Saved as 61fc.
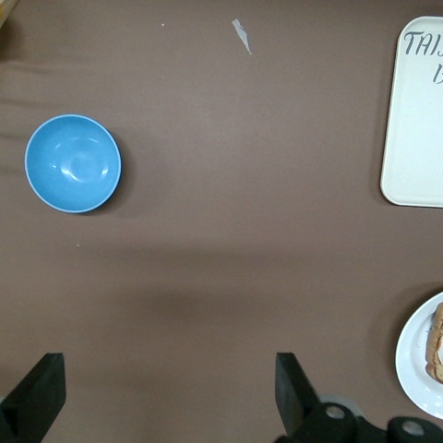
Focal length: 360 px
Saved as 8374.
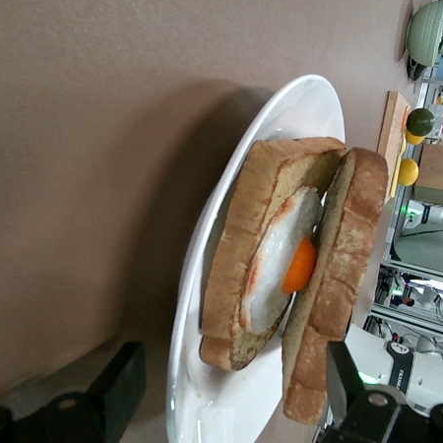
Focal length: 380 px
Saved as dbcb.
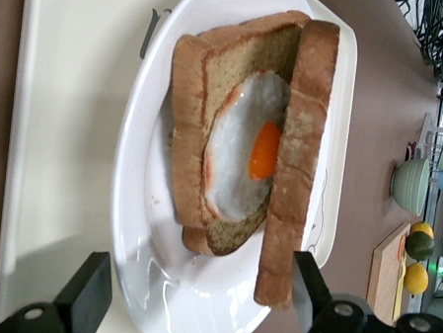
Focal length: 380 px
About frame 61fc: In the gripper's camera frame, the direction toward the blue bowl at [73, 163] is up.
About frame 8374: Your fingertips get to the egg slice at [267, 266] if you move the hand 1.4 cm right, 3.4 cm up and 2.4 cm forward.
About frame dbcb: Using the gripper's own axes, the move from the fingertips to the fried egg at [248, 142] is 2.2 cm right, 4.8 cm up and 4.2 cm forward.
